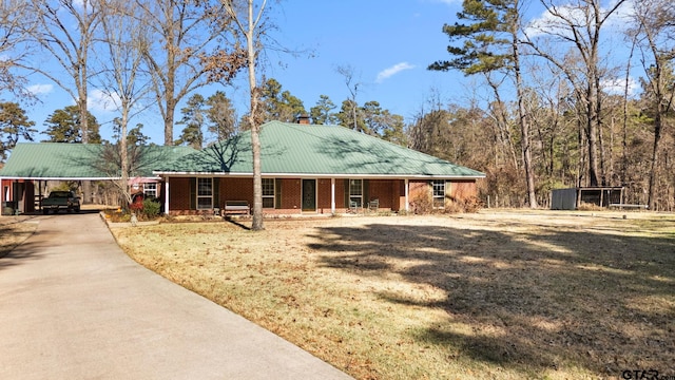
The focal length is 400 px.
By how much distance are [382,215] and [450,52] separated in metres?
17.7

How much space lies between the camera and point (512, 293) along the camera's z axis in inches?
245

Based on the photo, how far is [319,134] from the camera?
26.4m

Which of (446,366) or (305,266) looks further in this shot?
(305,266)

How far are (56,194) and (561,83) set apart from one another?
4406 centimetres

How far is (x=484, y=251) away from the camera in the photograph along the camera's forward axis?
9.90 meters

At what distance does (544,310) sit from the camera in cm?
544

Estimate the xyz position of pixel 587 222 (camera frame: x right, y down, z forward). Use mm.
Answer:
(10699, 1374, 17125)

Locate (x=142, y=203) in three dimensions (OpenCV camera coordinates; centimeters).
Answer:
(-933, 63, 1922)

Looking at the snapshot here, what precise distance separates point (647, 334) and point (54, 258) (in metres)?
12.0

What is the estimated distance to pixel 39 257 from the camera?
1030cm

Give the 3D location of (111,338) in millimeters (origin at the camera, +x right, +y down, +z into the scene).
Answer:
(-2577, 1688, 4566)

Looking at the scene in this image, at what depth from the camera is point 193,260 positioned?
31.0 ft

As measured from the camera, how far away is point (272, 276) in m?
7.69

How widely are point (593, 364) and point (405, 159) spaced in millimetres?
21704

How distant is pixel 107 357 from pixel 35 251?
30.7 ft

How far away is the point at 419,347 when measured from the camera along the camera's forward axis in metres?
4.29

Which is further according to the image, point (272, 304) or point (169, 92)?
point (169, 92)

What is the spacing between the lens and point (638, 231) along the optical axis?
13492 mm

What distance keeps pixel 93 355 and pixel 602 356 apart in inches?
204

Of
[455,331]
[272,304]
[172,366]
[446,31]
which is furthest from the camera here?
[446,31]

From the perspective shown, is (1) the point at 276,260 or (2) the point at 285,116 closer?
(1) the point at 276,260

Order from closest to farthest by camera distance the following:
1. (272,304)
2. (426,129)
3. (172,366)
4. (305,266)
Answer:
(172,366) < (272,304) < (305,266) < (426,129)
